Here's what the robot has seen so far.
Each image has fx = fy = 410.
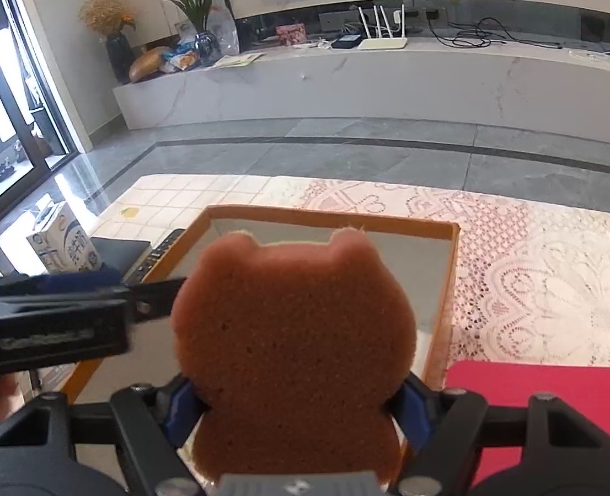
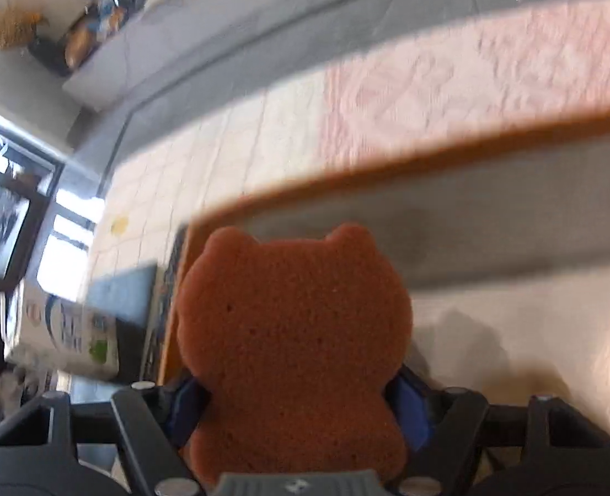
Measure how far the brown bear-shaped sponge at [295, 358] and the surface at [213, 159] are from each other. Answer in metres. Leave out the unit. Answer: 0.35
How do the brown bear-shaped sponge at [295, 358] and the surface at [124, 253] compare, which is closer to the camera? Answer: brown bear-shaped sponge at [295, 358]
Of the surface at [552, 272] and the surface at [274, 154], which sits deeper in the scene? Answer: surface at [274, 154]
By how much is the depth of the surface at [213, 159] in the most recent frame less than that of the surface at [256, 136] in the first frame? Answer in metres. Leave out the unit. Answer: 1.41
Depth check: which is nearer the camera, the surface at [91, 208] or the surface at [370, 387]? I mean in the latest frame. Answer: surface at [370, 387]
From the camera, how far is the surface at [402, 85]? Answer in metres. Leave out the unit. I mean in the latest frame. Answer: 0.32
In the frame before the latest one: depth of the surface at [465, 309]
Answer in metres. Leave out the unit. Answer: 0.37
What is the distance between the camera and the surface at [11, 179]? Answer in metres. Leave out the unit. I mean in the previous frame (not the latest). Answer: 2.23
